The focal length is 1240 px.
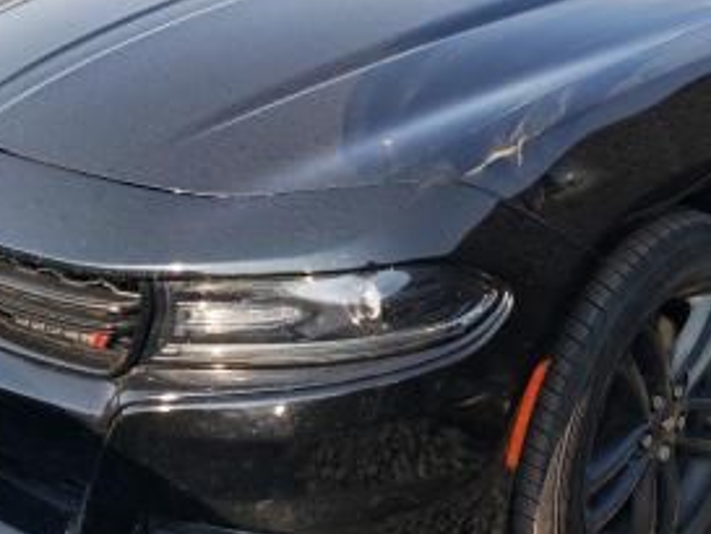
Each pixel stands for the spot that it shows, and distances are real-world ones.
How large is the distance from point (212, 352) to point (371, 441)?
263mm

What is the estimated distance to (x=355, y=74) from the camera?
7.01ft

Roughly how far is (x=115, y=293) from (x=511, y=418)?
2.04 ft

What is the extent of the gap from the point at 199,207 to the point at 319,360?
0.29 metres

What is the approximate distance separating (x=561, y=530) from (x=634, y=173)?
61 centimetres

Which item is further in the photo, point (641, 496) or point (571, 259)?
point (641, 496)

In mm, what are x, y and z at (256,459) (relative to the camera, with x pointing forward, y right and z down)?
(1857, -137, 274)

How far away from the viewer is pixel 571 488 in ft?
6.78

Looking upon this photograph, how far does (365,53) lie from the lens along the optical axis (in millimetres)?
2205

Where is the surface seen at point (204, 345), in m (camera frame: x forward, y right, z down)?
(1.86, -0.21, 0.11)

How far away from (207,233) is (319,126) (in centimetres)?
28

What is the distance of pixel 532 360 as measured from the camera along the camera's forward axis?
6.37 ft

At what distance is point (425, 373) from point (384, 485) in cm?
19

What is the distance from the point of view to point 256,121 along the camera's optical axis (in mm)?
2033

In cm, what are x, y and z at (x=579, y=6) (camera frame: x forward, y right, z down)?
(235, 43, -51)

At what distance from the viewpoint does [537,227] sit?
6.24 feet

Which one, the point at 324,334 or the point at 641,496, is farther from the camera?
the point at 641,496

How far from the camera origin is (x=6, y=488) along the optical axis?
7.12 feet

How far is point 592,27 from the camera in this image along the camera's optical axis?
7.37 ft

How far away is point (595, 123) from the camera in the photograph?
1.99m
